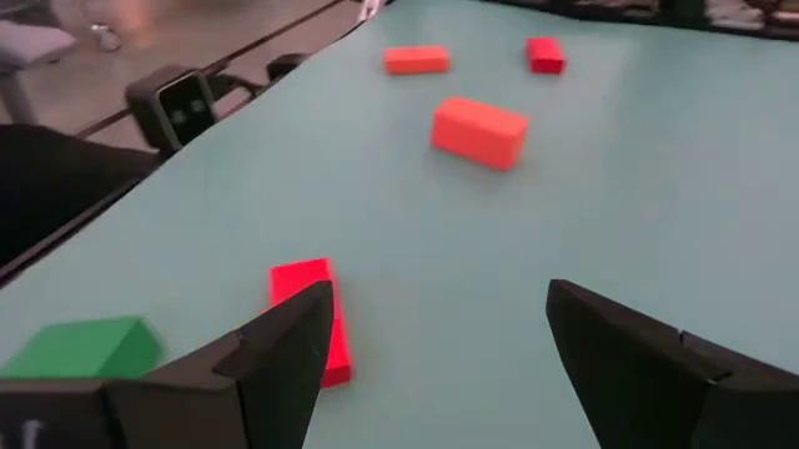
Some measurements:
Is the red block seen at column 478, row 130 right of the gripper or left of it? Right
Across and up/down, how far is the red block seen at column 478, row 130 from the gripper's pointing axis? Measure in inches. 1.6 in to the right / 0.9 in up
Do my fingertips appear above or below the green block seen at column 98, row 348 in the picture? Above
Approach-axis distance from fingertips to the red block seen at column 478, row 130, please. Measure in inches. Roughly 6.9 in
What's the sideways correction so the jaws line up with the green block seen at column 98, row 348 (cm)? 13.0 cm to the left
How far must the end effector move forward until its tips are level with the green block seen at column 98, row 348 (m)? Roughly 0.035 m
